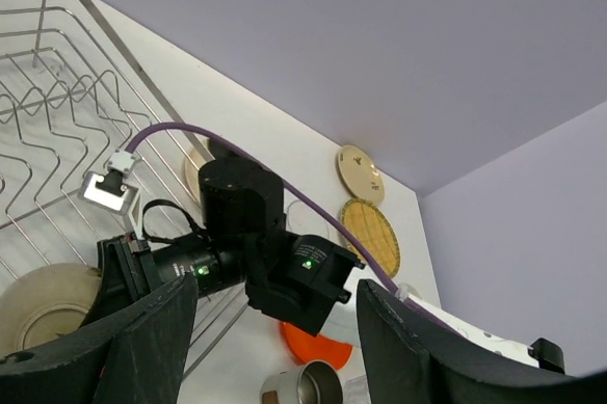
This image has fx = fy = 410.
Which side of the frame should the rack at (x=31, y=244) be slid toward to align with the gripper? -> Right
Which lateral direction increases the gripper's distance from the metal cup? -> Left
